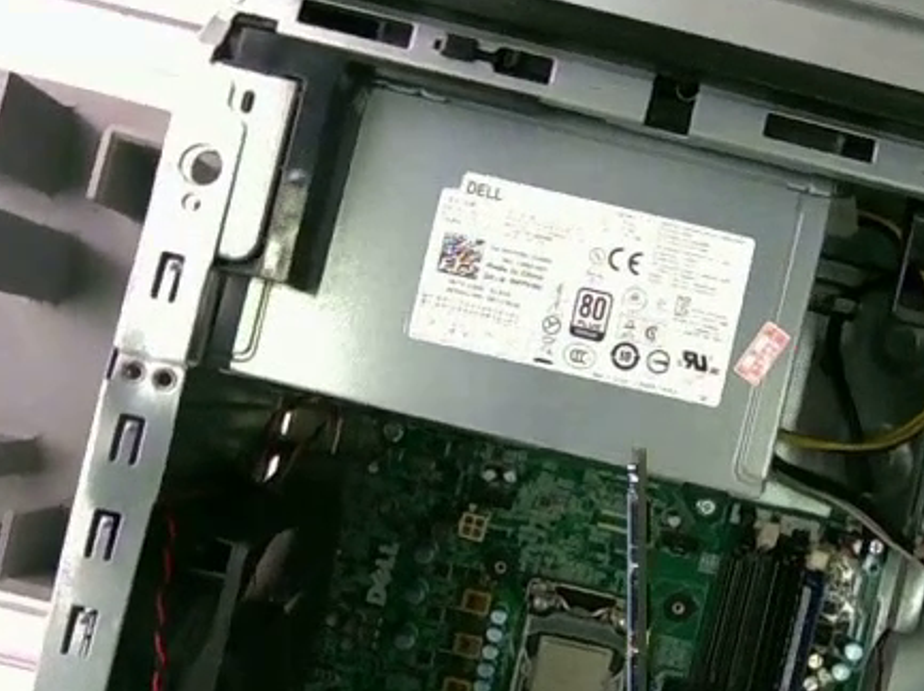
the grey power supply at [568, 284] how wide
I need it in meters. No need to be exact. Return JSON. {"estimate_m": 0.08}
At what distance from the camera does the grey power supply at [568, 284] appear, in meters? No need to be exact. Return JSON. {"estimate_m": 0.21}
